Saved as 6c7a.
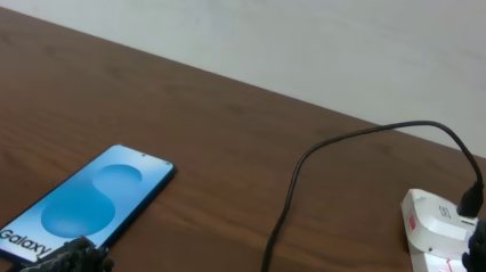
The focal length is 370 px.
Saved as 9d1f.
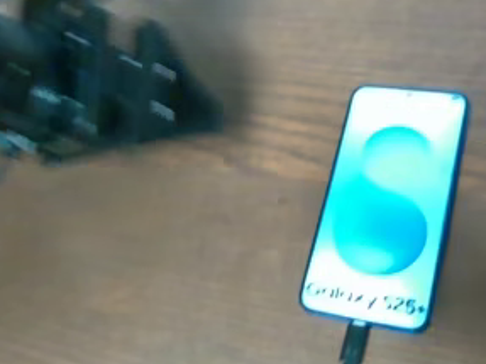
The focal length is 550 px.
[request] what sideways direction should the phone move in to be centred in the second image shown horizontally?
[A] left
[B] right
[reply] A
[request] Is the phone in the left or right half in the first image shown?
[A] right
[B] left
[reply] B
